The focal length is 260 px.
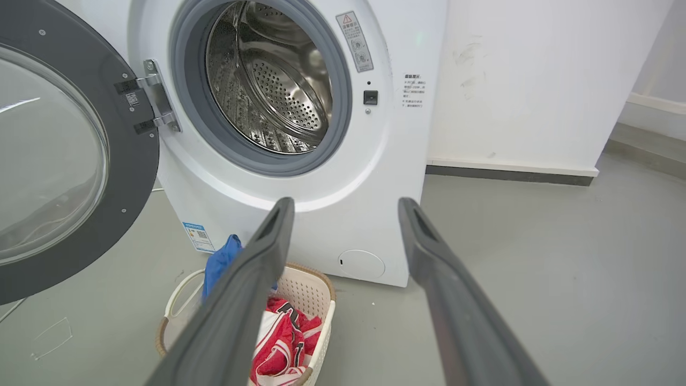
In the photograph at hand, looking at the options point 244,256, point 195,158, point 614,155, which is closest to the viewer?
point 244,256

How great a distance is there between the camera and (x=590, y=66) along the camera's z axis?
79.5 cm

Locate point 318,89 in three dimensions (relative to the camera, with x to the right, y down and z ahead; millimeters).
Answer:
(-67, -316, 825)

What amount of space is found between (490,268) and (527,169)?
50.2 cm

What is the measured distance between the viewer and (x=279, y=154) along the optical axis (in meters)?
0.606

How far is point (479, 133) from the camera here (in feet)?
3.224

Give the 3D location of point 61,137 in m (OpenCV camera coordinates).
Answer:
(-0.433, -0.083, 0.394)

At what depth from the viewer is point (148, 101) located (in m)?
0.497

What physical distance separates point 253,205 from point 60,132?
345 millimetres

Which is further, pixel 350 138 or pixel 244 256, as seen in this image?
pixel 350 138

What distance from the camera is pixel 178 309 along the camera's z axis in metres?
0.519

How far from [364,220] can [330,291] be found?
6.26 inches

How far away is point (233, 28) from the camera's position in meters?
0.770

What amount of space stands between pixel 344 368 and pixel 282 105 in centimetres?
76.7

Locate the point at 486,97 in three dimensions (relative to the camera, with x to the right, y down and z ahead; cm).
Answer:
(51.0, -32.6, 90.9)

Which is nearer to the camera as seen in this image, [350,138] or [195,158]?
[350,138]

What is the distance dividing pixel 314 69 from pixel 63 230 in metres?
0.695

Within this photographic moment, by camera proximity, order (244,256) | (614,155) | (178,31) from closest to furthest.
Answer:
1. (244,256)
2. (178,31)
3. (614,155)

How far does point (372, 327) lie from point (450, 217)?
1.601ft

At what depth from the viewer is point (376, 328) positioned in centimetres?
61.3

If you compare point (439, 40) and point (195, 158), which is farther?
point (195, 158)

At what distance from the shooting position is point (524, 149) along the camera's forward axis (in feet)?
3.209

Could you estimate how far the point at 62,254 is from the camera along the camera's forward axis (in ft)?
1.431
